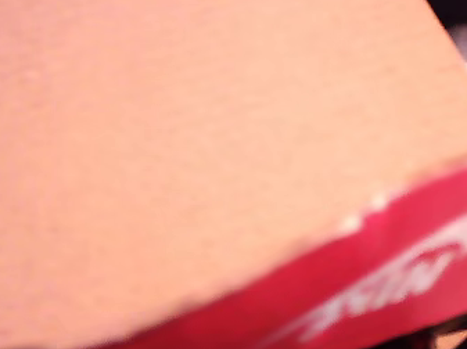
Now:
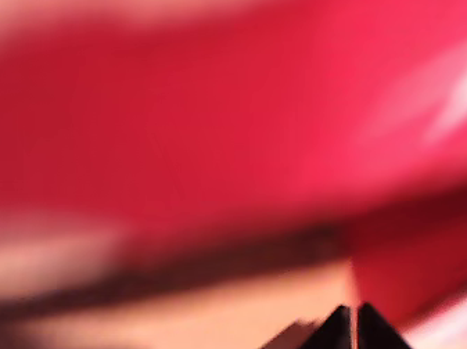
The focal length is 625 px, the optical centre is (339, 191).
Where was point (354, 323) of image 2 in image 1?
on the gripper
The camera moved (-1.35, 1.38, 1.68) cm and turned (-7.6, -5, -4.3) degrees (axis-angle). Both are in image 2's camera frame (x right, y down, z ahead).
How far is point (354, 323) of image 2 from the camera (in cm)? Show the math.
Same point in image 1: it moves with the camera, so can't triangulate
Depth by eye ~ 12.5 cm
